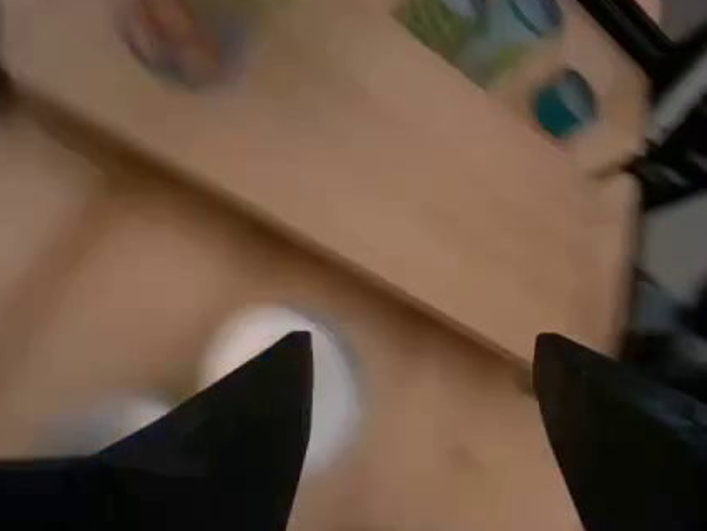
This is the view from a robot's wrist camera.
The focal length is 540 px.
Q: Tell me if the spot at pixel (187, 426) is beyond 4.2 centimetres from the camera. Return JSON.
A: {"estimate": true}
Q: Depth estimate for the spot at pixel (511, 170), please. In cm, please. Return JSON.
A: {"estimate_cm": 42.0}
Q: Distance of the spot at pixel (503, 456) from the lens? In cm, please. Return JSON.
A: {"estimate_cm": 39.0}
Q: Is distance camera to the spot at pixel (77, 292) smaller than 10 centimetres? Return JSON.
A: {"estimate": false}
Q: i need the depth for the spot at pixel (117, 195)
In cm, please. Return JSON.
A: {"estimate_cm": 29.8}
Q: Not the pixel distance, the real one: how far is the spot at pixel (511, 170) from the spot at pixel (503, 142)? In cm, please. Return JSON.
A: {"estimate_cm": 2.4}
